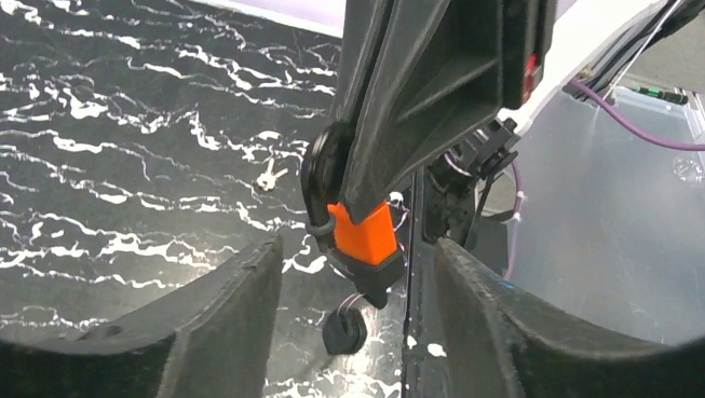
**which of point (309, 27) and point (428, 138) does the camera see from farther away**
point (309, 27)

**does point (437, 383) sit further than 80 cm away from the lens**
nope

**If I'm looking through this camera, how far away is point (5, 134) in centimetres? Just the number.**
52.6

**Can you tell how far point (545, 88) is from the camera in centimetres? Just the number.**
46.7

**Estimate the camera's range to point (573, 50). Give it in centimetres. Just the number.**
44.3

